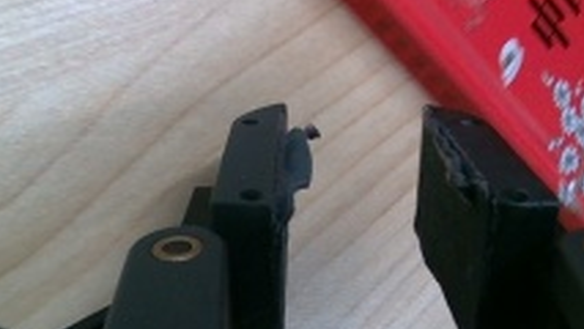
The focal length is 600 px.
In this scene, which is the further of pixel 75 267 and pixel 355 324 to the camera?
pixel 355 324

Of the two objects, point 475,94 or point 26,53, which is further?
point 475,94

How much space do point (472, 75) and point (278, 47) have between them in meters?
0.050

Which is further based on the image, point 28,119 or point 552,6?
point 552,6

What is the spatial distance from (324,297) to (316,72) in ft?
0.157

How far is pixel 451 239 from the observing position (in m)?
0.086

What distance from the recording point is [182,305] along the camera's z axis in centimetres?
6.2

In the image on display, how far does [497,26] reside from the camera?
0.151 meters

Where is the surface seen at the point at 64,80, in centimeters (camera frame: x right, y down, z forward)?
(-3.9, -1.4, 10.1)

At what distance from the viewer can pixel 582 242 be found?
7.1cm

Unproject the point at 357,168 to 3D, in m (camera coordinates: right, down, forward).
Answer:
(0.015, 0.001, 0.132)

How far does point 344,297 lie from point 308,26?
0.194ft

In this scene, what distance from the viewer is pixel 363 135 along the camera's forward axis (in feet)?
0.442

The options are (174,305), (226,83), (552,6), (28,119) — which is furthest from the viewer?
(552,6)

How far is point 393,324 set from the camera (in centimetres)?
13.1

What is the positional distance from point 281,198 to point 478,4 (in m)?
0.096

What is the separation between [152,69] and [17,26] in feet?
0.077

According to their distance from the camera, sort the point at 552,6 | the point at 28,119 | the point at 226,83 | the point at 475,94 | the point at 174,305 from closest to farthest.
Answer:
the point at 174,305
the point at 28,119
the point at 226,83
the point at 475,94
the point at 552,6

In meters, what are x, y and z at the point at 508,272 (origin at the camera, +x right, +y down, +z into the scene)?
(0.027, 0.014, 0.075)

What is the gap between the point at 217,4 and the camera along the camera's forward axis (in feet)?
0.392

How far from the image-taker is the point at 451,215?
86mm

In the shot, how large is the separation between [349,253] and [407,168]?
0.087 ft

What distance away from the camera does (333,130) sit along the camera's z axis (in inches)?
5.13
